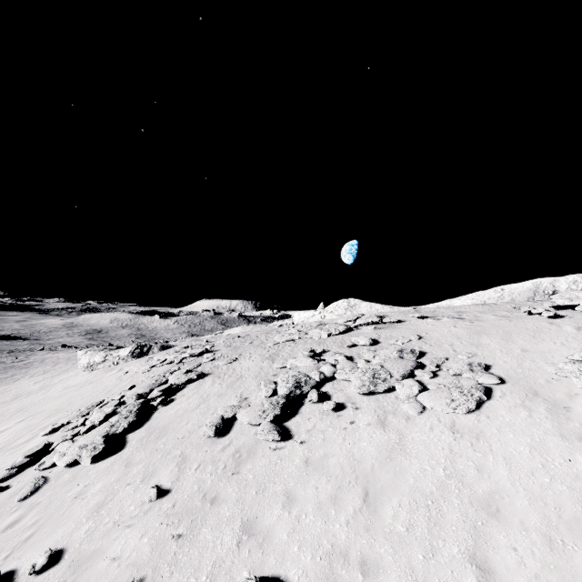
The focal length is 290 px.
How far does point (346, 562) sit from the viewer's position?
5840 mm

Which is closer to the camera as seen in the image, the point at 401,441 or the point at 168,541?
the point at 168,541

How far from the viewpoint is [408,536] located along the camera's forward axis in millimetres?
6043

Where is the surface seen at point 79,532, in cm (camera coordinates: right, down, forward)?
(-566, 646, 779)

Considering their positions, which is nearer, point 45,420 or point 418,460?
point 418,460

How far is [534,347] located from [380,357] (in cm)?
572

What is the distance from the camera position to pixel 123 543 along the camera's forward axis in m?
7.22

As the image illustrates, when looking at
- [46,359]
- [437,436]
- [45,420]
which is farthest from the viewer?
[46,359]

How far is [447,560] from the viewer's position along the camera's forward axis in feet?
18.1

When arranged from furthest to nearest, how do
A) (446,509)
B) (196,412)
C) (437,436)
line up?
(196,412) > (437,436) > (446,509)

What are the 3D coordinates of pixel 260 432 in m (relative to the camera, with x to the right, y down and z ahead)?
(-1.04, 4.81, 9.91)

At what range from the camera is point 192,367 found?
1852cm

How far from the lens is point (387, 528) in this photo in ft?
20.5

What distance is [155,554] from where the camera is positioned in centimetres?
679

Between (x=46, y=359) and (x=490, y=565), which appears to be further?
(x=46, y=359)

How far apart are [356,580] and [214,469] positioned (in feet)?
16.1

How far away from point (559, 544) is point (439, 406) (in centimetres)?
401

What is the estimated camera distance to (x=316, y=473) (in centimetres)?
807

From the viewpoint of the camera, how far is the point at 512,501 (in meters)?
6.23

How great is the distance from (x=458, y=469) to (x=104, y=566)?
8.76m

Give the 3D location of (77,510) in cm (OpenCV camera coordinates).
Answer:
(-627, 646, 856)

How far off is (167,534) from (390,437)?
6.39 metres

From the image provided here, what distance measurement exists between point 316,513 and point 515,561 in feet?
12.6
